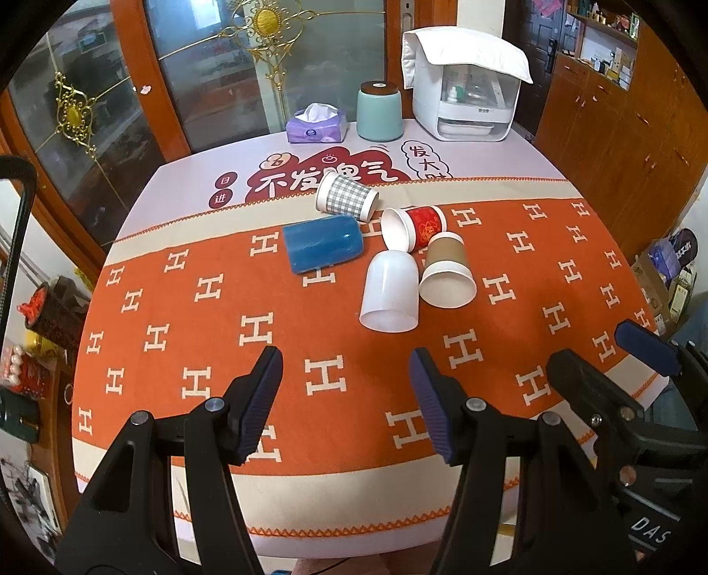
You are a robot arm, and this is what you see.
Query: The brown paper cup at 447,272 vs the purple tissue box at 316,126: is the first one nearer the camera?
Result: Yes
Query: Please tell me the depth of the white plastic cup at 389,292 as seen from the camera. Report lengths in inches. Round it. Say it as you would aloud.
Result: Twelve inches
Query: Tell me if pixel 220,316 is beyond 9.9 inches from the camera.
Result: Yes
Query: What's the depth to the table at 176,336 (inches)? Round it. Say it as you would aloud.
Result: Fourteen inches
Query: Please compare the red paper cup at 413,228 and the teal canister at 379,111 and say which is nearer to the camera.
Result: The red paper cup
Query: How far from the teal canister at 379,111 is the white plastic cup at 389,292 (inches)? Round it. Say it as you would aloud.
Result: Eighteen inches
